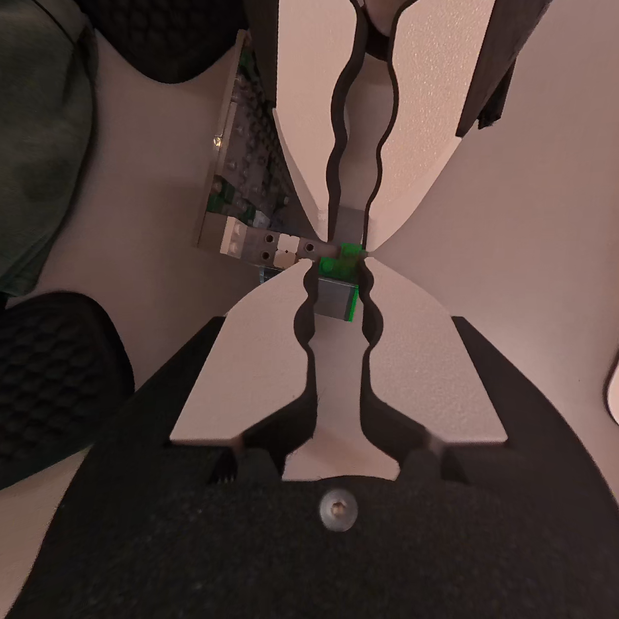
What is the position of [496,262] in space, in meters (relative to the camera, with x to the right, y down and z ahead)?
(0.149, -0.038, 0.238)

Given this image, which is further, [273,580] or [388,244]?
[388,244]

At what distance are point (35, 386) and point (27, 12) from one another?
266mm

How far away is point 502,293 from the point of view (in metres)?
0.24

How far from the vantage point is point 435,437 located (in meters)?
0.06

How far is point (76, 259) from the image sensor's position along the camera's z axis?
291 millimetres

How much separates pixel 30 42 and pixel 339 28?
0.25 m

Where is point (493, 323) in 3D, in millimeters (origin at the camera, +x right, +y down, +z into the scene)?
(146, 10, 241)

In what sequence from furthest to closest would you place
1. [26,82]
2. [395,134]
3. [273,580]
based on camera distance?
[26,82] > [395,134] > [273,580]

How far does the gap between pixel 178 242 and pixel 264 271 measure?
0.13m

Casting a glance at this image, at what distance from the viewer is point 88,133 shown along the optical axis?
0.27 metres

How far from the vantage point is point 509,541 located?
47mm

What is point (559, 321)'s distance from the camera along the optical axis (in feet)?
0.77

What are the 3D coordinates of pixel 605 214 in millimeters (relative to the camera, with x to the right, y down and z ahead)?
(232, -75, 224)

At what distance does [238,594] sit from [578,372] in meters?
0.29

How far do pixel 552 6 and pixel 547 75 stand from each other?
0.06 meters

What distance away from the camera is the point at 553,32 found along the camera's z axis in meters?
0.22

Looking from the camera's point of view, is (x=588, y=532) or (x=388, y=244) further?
(x=388, y=244)

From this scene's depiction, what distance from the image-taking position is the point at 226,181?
0.475 ft

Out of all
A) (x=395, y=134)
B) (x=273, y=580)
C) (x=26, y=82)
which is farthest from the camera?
(x=26, y=82)

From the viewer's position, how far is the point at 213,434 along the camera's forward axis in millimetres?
68

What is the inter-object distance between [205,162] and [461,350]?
0.27 meters

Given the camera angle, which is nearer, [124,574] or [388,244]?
[124,574]
